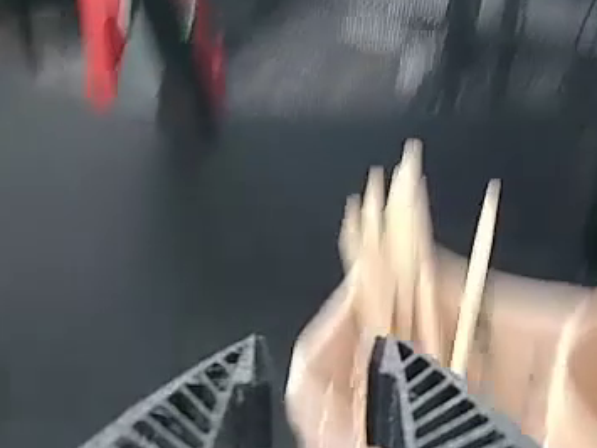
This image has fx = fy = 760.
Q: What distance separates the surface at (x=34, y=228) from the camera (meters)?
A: ~0.493 m
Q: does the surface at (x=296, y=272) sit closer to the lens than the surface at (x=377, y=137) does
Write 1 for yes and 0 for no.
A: 1
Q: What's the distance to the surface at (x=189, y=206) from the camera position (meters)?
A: ~0.495 m
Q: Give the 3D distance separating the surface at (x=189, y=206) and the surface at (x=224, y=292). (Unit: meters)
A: ~0.085 m
